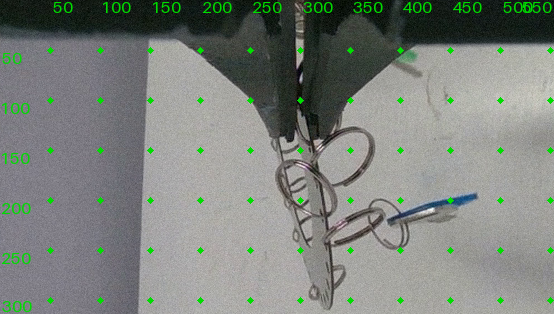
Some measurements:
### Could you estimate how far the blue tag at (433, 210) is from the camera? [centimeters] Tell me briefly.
41.0 centimetres or so.

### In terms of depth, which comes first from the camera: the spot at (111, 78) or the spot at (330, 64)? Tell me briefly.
The spot at (330, 64), I think.

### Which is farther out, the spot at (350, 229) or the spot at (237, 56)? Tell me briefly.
Probably the spot at (350, 229).

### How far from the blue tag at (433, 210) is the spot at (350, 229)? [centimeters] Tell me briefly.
Around 9.7 centimetres, point to point.

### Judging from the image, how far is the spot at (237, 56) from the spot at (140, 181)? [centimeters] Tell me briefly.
Estimated: 75.5 centimetres.

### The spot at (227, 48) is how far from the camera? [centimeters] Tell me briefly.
About 8.0 centimetres.

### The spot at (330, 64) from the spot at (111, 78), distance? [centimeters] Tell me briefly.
I get 74.1 centimetres.

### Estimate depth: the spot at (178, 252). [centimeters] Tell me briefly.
Approximately 68.7 centimetres.

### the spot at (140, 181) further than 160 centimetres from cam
no

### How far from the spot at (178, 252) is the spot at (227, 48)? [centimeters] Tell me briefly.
Looks like 64.1 centimetres.

